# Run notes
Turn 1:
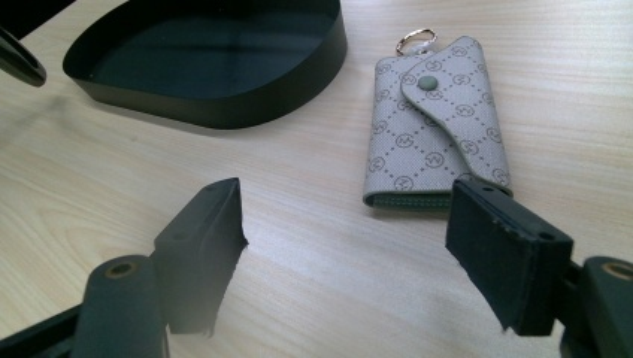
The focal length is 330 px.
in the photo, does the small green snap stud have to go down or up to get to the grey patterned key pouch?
down
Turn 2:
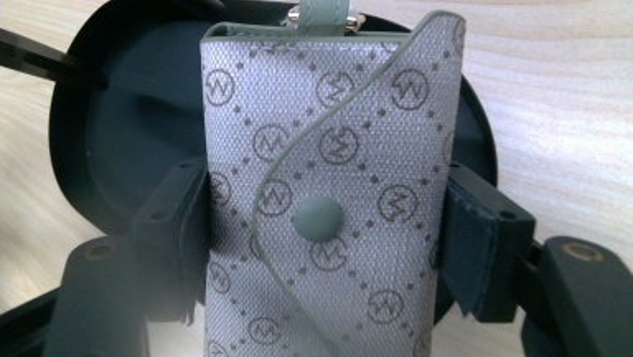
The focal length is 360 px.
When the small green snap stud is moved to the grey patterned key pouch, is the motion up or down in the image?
up
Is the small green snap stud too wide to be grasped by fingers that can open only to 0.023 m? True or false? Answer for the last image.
false
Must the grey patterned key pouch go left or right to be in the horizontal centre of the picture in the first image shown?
left
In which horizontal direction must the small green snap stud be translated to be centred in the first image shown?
left
